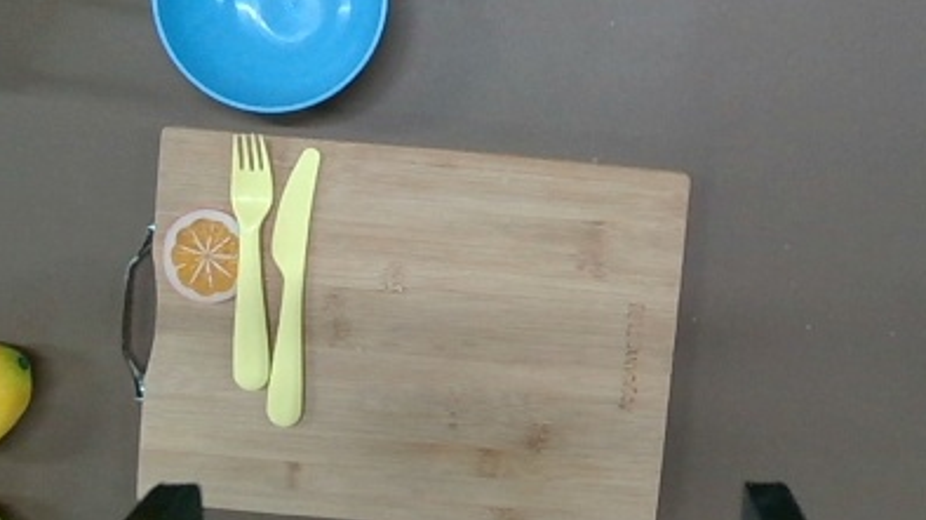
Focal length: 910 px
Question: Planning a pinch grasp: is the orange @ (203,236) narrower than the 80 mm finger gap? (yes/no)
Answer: yes

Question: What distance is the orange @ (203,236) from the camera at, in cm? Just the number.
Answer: 56.2

